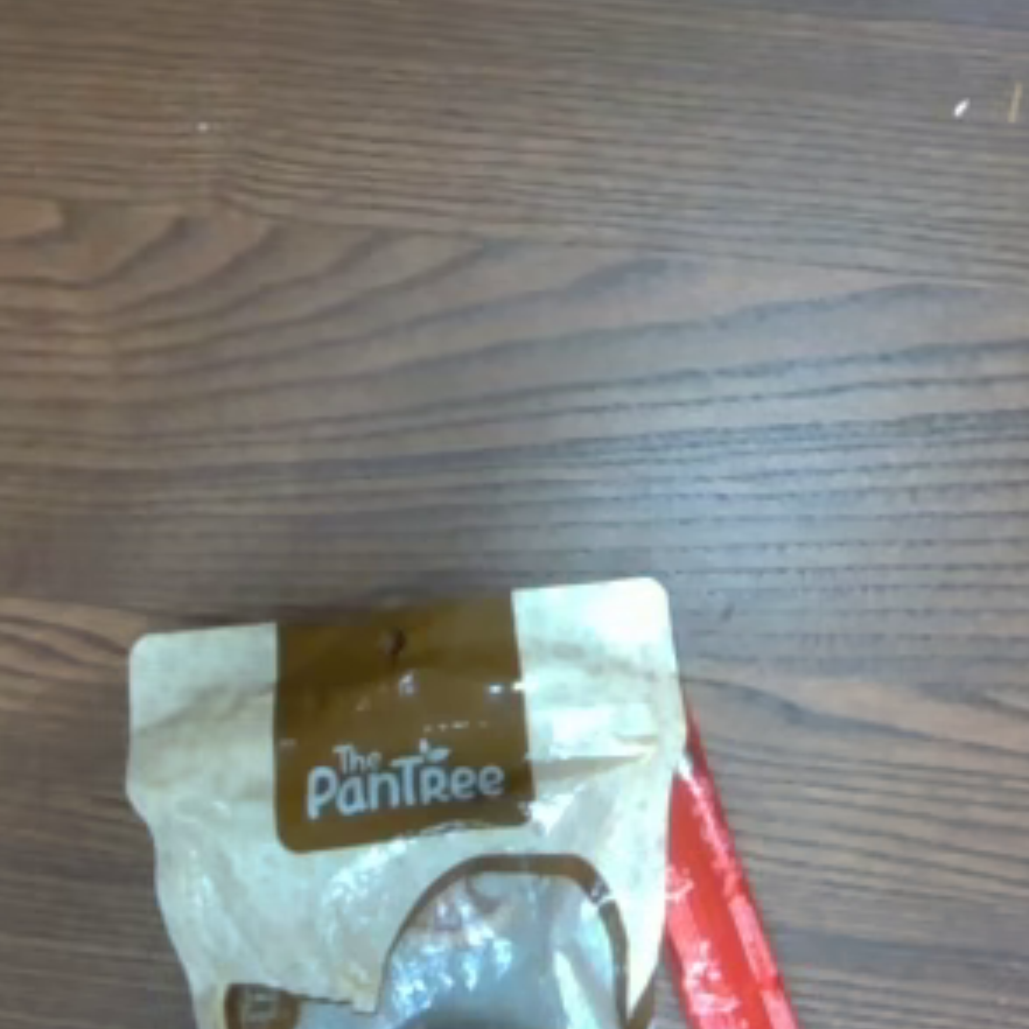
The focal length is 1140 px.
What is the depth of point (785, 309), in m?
0.34
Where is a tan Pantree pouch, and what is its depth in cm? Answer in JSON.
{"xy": [400, 768], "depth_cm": 30.7}
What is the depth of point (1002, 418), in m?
0.34
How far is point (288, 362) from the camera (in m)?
0.34
